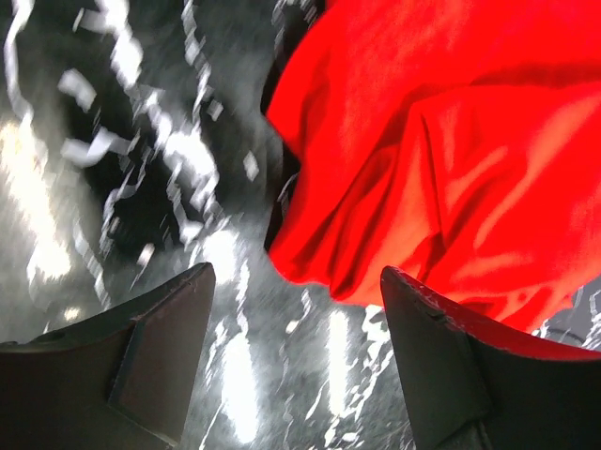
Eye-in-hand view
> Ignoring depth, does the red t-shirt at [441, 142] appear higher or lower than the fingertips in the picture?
Higher.
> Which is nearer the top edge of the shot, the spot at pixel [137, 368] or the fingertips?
The fingertips.
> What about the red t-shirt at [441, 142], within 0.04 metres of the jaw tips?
No.
